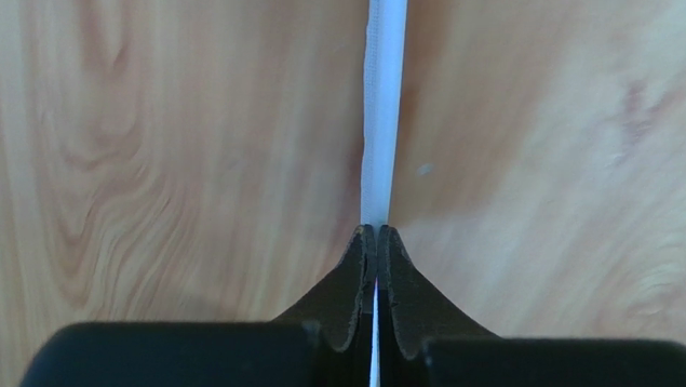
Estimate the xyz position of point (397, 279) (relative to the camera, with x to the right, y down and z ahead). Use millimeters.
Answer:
(12, 18, 99)

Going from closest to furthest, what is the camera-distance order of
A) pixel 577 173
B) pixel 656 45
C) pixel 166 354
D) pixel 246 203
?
pixel 166 354 < pixel 656 45 < pixel 577 173 < pixel 246 203

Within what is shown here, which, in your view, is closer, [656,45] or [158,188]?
[656,45]

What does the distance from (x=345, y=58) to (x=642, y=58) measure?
7.8cm

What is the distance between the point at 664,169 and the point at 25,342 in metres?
0.29

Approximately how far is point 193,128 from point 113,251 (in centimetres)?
7.4

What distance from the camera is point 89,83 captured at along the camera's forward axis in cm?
16.1

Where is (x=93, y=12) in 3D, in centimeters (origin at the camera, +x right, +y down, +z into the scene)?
(-7.7, -5.6, 14.8)

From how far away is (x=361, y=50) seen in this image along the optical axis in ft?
0.43

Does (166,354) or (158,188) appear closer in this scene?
(166,354)

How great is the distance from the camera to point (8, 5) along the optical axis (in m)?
0.15

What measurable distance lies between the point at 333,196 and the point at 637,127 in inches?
3.64

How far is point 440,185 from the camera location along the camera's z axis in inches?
5.65

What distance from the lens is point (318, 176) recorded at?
0.15 m

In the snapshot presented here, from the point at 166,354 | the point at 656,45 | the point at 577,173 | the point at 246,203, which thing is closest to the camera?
the point at 166,354

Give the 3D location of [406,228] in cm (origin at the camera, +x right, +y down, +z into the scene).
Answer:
(2.1, 1.2, 15.4)

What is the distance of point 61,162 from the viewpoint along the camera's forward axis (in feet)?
0.60

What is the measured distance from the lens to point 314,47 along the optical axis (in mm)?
134

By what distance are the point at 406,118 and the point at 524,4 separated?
0.04 meters

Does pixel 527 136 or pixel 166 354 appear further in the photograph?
pixel 527 136

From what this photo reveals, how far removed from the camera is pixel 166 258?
0.19 meters

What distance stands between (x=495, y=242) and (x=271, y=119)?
0.08 meters

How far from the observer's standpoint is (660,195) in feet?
0.41
